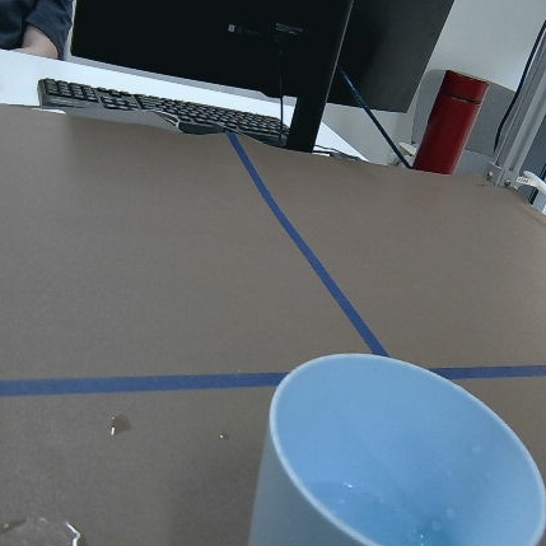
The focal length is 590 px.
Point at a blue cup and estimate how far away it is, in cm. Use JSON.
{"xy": [392, 471], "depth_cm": 20.4}
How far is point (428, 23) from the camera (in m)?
0.878
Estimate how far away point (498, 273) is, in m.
0.524
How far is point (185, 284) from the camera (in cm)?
36.5
